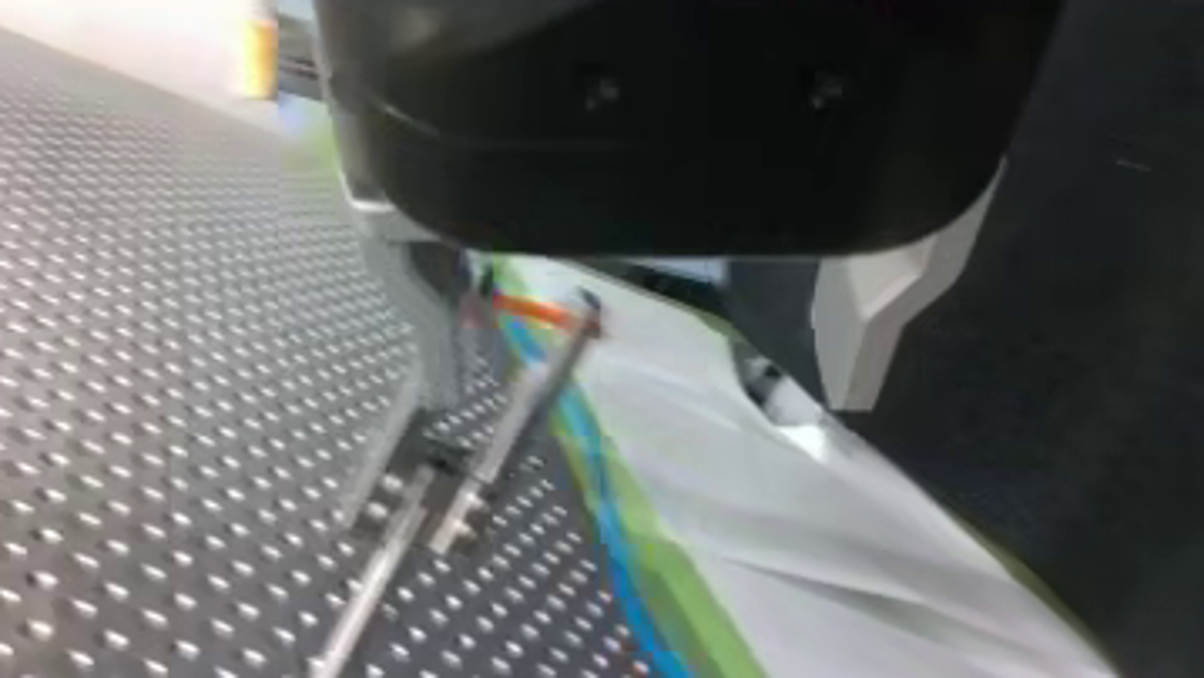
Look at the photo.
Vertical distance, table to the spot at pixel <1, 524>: 0 mm
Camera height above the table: 223 mm
